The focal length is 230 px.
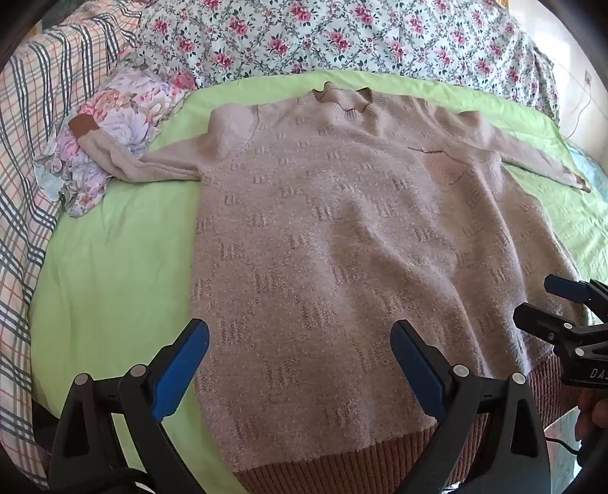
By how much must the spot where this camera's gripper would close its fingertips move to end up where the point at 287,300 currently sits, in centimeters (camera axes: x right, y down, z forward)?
(-1.0, 0.2, 6.7)

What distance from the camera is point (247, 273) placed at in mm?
218

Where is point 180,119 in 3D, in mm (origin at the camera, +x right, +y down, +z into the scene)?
(-288, -329, 444)

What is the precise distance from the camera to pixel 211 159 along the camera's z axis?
338 millimetres

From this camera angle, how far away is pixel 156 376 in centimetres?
6.2

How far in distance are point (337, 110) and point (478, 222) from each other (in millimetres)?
322

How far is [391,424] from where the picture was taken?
12.4 centimetres

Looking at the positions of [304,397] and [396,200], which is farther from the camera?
[396,200]

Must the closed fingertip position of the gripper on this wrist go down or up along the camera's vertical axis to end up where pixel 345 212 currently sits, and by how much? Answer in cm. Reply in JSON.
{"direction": "up", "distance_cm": 8.3}

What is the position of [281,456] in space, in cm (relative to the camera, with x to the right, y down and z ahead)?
(-1.3, 14.1, 12.1)

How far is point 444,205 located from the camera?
0.25 metres

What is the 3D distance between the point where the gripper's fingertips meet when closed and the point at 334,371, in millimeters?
61

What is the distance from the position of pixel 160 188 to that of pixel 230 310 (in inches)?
10.15

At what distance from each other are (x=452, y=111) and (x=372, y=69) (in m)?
0.23

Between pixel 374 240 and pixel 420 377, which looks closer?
pixel 420 377

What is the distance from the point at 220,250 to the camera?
235 mm

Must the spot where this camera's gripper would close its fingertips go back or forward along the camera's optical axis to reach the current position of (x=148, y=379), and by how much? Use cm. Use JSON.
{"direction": "back", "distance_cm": 7.0}

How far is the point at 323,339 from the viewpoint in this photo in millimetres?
173

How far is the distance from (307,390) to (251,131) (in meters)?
0.40

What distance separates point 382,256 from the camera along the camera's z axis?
0.21 m

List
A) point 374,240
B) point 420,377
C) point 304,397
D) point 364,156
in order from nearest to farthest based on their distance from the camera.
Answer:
point 420,377
point 304,397
point 374,240
point 364,156

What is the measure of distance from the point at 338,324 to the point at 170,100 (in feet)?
2.18

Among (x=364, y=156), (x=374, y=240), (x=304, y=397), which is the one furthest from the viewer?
(x=364, y=156)

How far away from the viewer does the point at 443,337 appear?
0.15 m

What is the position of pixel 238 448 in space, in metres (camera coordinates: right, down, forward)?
(-0.044, 0.138, 0.124)

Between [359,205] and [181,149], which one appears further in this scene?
[181,149]

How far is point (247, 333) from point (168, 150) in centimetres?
39.6
